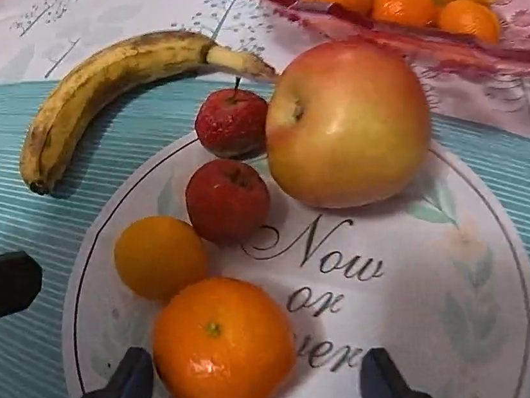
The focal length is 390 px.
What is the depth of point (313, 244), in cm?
15.8
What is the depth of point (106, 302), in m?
0.156
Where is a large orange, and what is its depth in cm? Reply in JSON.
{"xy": [221, 345], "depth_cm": 10.8}
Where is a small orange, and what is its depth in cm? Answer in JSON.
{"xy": [160, 256], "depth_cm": 13.3}
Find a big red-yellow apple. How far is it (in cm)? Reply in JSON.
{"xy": [347, 124], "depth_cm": 11.9}
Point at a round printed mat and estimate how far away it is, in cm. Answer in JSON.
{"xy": [467, 368], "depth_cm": 12.8}
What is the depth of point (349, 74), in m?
0.120
